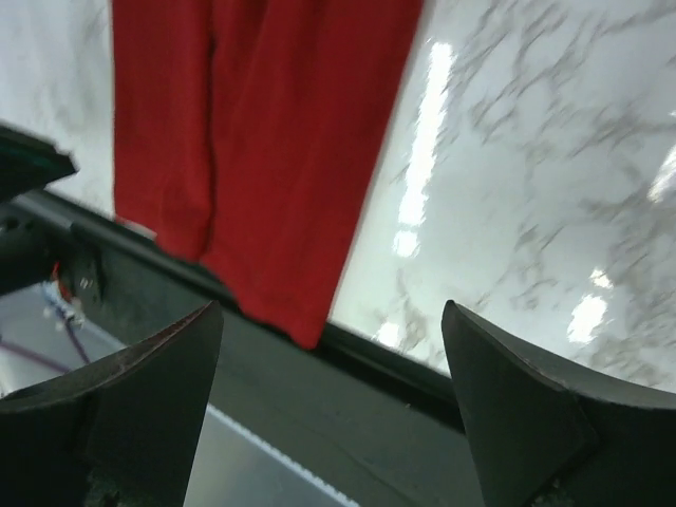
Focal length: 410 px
what is distance between the strip at (296, 254) and point (614, 132)
Answer:
17.1 cm
what is distance between point (241, 485) and point (226, 162)
Answer:
32.2 cm
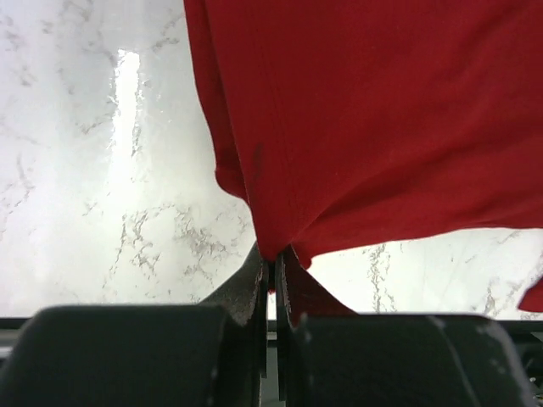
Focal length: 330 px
what is distance between point (39, 117) and the red t-shirt at (365, 119)
Answer:
21.4 cm
what is distance between point (170, 63) and point (241, 254)
Answer:
15.2 cm
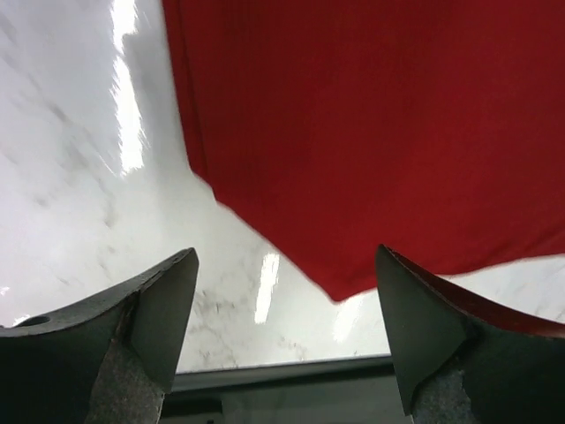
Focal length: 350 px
what is distance between point (278, 390) and the dark red shirt at (372, 132)
Answer:
24.1 cm
what is distance between point (146, 357) and point (282, 64)
Answer:
13.2 cm
